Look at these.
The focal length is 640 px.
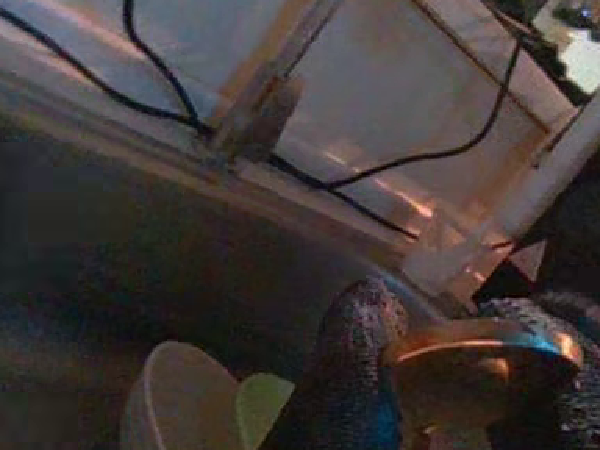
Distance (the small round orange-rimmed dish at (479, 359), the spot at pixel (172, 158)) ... 411 millimeters
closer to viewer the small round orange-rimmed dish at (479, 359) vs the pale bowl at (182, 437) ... The small round orange-rimmed dish
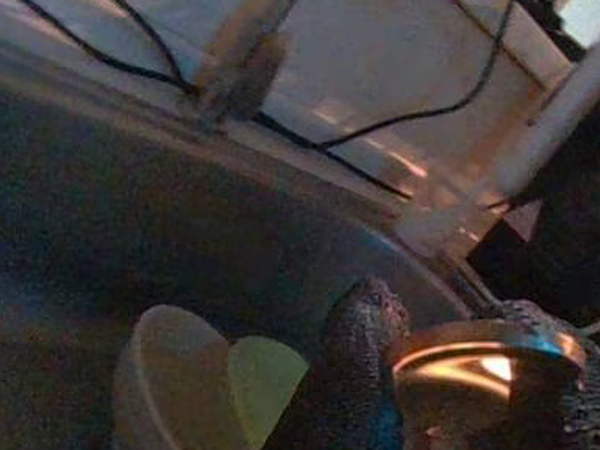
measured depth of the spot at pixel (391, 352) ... 77 millimeters
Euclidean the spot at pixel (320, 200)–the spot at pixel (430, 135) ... 199 millimeters
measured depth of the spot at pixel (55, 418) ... 416 millimeters
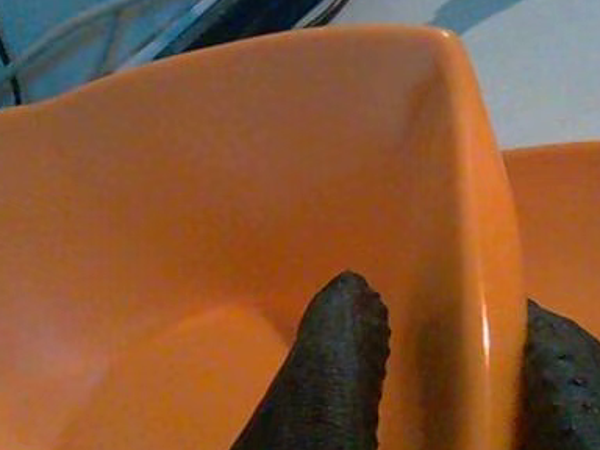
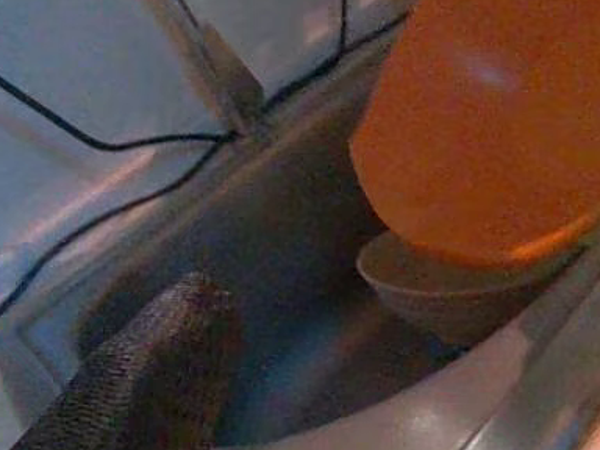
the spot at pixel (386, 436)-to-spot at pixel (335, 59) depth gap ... 478 millimeters
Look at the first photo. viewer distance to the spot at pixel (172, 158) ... 463 millimeters
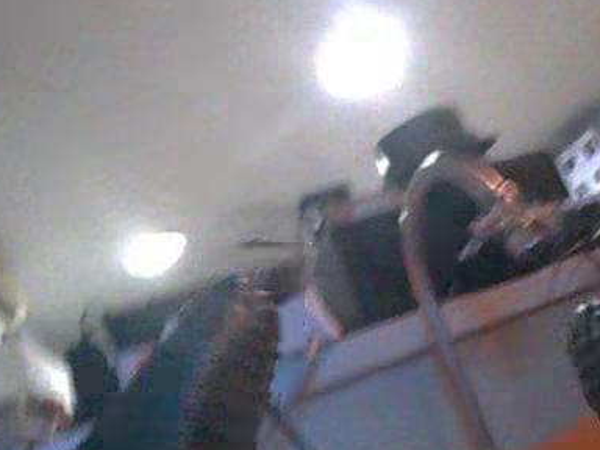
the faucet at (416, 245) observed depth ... 589 millimeters
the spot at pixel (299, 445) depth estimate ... 560 millimeters
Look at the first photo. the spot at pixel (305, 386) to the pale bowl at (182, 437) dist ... 375 millimeters
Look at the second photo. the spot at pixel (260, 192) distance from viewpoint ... 507 millimeters
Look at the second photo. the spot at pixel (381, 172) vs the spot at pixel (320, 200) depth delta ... 100 millimeters
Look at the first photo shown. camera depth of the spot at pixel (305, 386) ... 75 millimeters
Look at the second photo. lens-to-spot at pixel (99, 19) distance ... 476 millimeters
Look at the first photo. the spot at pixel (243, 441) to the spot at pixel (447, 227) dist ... 288 millimeters
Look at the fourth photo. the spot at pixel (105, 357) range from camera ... 79 millimeters
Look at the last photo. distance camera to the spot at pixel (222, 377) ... 79 millimeters
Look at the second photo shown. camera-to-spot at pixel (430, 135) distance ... 680 millimeters
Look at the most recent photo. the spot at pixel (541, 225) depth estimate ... 430 millimeters
